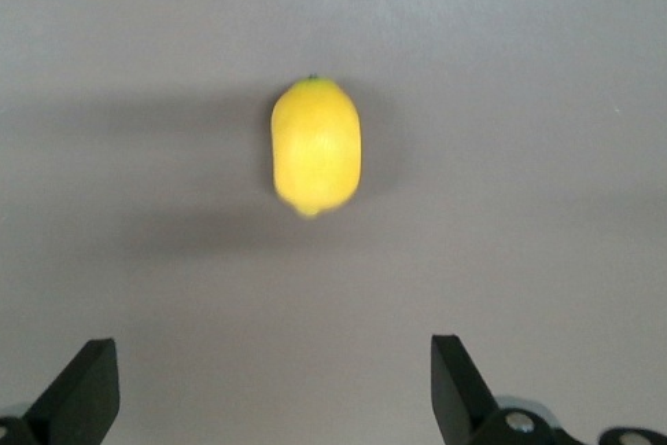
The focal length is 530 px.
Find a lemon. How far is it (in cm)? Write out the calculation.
Position in the image: (316, 125)
Endpoints: (312, 76), (320, 211)
Span in the image = √((320 − 312)² + (211 − 76)²) = 135 px
Real span ≈ 8.6 cm
Depth = focal length × real span ÷ span in the image = 530 × 8.6 ÷ 135 = 33.8 cm
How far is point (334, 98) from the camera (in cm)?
32.8
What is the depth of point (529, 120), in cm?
36.8
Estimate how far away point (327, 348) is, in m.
0.407
